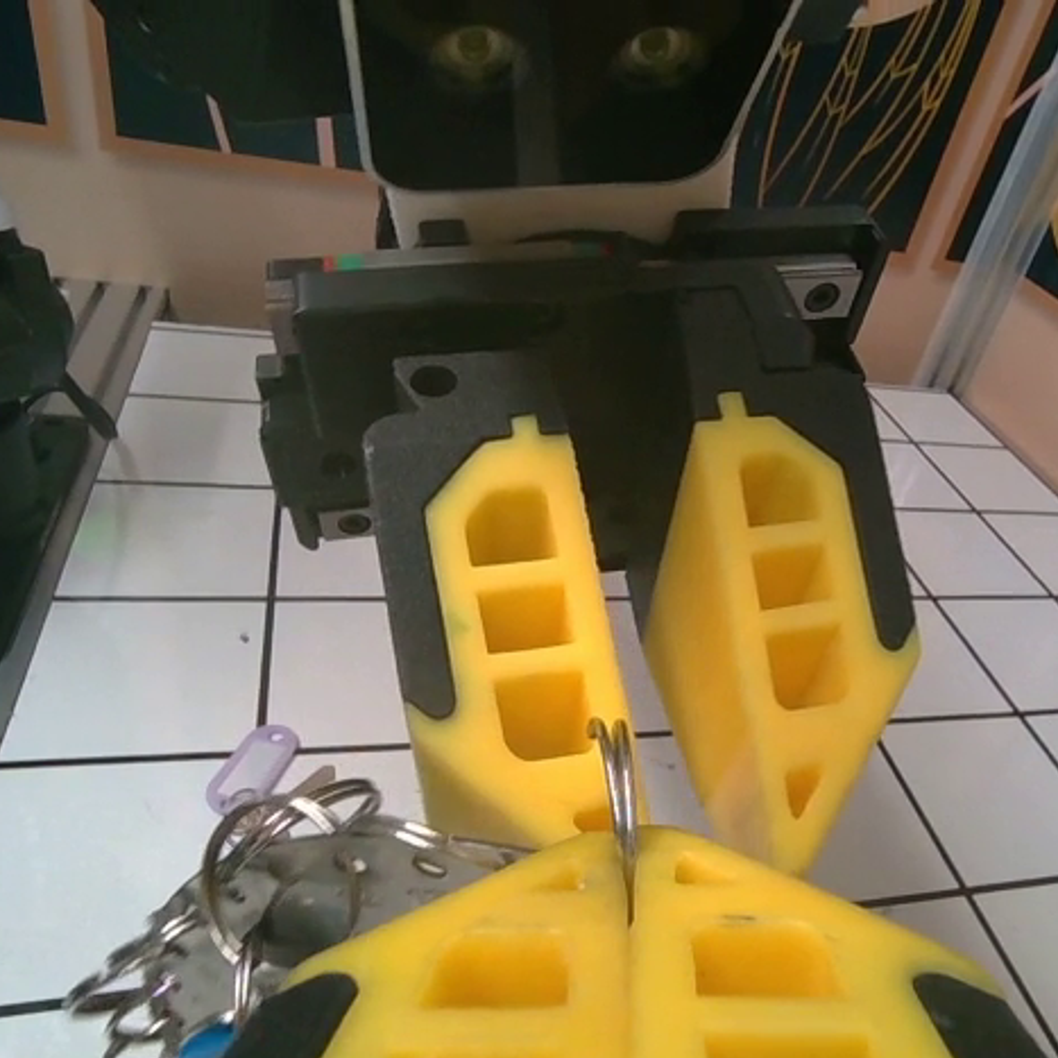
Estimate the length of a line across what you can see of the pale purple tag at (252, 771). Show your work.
True size ~ 4.8 cm
Opposite edges: (217, 816), (288, 727)
Size in the image = sqrt((288 - 217)**2 + (816 - 727)**2) = 114 px
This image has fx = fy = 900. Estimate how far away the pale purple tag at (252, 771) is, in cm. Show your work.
Depth = focal length * true size / size in the image = 900 * 4.8 / 114 = 37.9 cm
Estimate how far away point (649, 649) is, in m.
0.160
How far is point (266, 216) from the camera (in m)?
0.680
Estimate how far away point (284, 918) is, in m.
0.133
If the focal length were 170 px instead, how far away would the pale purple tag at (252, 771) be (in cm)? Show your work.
Depth = focal length * true size / size in the image = 170 * 4.8 / 114 = 7.2 cm
